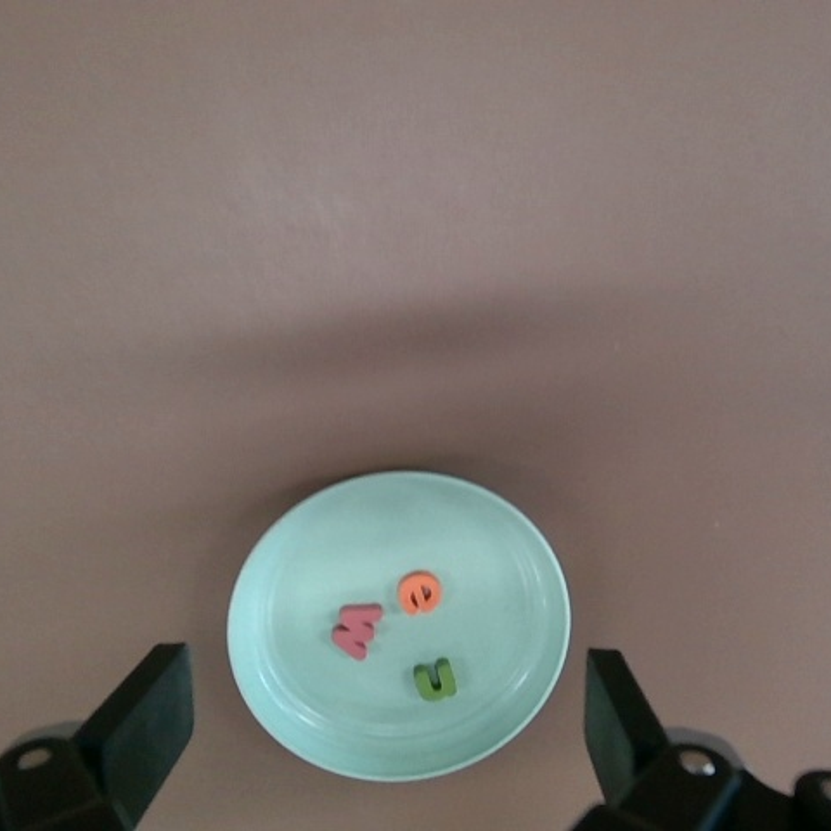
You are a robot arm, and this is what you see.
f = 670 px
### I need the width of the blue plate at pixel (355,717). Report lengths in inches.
Roughly 7.7 inches.

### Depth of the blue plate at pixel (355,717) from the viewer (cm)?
Estimated at 41.6 centimetres.

